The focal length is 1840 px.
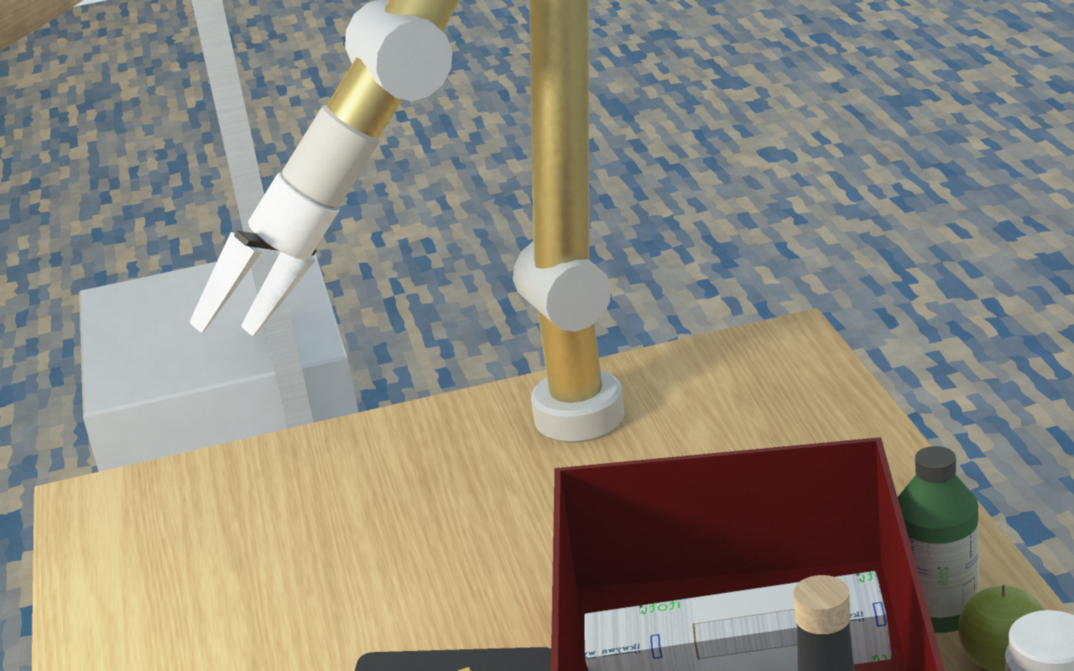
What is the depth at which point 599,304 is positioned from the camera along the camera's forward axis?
5.478 feet

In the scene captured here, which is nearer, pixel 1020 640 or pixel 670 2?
pixel 1020 640

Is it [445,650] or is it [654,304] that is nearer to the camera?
[445,650]

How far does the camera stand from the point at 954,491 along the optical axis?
4.512ft

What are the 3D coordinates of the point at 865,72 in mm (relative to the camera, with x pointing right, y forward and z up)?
(760, 4247, 608)

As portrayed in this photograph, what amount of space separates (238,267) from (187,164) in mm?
2854

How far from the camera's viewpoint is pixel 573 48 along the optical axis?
61.63 inches

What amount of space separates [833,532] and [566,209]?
372 millimetres

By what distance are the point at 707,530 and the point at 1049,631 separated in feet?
1.064

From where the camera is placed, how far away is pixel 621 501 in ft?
4.851

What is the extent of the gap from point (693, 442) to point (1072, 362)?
1.532 metres

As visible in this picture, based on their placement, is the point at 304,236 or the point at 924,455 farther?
the point at 304,236

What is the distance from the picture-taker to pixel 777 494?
1.473 meters

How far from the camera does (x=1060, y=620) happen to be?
125.5 cm

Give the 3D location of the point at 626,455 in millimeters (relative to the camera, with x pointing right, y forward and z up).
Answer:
(82, 1694, -110)

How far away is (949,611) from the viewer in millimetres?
1409

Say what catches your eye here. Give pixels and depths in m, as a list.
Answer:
- bottle (942, 535): 1.374 m

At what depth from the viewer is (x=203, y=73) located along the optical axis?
4.807m
